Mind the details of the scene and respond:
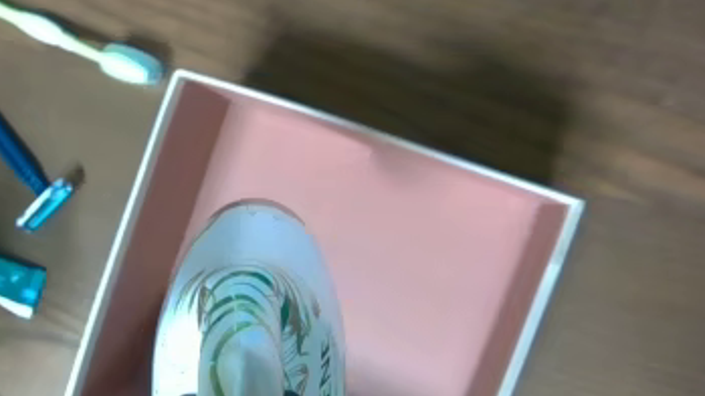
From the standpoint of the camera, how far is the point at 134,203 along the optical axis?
1.023ft

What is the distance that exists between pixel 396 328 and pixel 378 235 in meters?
0.054

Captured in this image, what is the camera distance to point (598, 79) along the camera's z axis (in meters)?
0.379

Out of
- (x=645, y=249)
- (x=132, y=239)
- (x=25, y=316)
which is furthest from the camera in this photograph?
(x=25, y=316)

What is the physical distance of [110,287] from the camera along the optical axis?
0.317 meters

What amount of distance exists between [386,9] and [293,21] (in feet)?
0.180

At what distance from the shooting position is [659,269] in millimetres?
375

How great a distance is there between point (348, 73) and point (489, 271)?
0.454 ft

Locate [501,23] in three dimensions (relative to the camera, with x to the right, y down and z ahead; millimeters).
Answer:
(80, -97, 384)

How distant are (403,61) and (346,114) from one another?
4.4 centimetres

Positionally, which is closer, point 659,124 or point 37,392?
point 659,124

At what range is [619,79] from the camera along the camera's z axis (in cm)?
37.8

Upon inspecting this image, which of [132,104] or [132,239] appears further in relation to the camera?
[132,104]

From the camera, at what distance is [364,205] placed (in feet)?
1.277

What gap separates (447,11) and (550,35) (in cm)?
5.6

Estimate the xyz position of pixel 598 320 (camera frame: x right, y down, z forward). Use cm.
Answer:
(12.9, 6.6, 37.7)

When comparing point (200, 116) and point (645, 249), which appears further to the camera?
point (645, 249)

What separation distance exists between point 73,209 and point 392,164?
0.207 meters

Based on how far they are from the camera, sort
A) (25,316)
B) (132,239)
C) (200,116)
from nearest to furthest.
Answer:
(132,239), (200,116), (25,316)

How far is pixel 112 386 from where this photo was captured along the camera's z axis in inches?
13.91

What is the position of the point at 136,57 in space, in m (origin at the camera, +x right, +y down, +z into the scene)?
(-0.133, -0.087, 0.388)

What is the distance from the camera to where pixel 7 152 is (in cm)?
40.7

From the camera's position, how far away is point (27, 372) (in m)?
0.411
